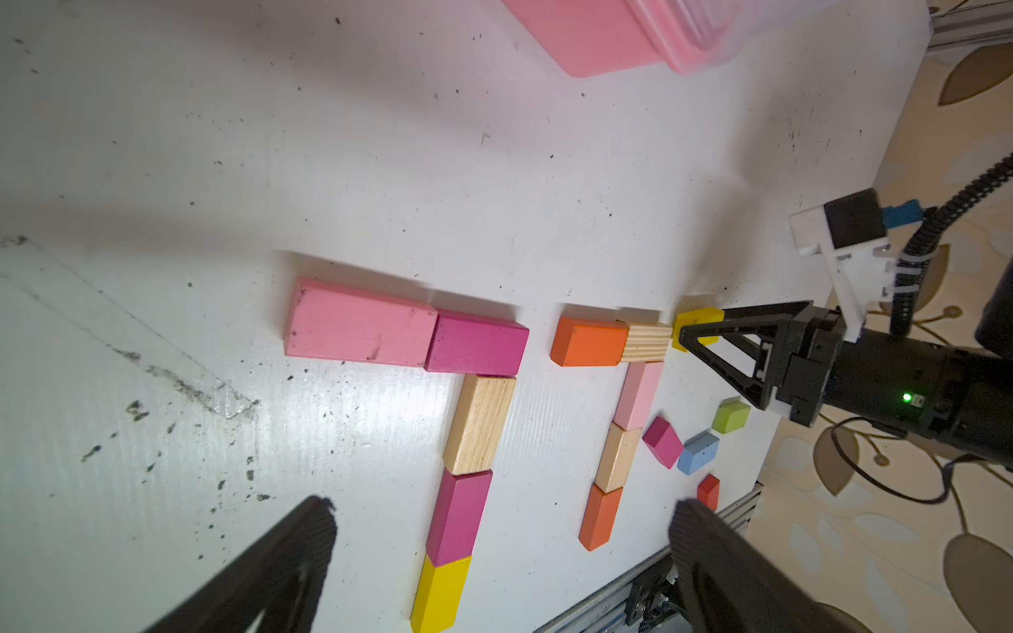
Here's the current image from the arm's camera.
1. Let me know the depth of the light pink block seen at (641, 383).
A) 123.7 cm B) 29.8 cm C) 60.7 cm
B
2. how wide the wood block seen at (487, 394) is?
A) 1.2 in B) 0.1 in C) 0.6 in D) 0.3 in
A
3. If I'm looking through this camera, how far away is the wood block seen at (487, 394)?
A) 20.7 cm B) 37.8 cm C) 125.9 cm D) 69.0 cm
A
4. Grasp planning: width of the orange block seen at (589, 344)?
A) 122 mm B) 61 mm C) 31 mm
C
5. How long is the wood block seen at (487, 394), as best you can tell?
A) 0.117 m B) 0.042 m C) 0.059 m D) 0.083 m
C
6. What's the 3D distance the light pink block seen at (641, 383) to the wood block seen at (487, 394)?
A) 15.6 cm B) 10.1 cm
A
